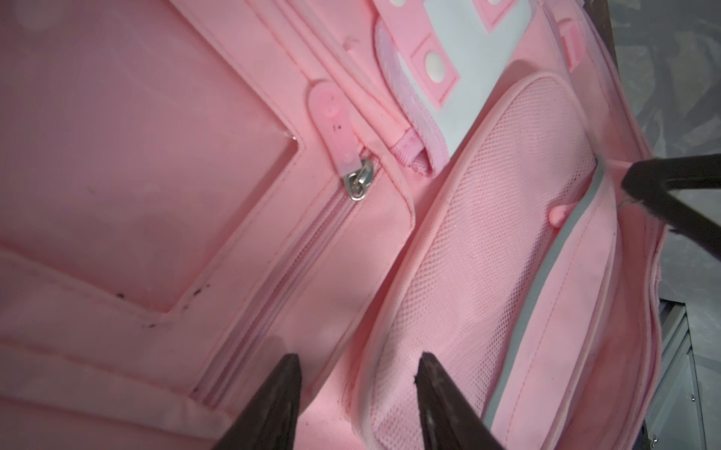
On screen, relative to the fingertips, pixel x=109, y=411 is lower.
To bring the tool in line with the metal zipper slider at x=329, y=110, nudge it left.
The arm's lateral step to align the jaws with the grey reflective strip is 10.6 centimetres to the right.
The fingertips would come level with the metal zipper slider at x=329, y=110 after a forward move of 3.5 centimetres.
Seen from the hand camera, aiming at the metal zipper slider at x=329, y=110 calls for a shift up.
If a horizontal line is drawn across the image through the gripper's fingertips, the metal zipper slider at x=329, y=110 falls above it.
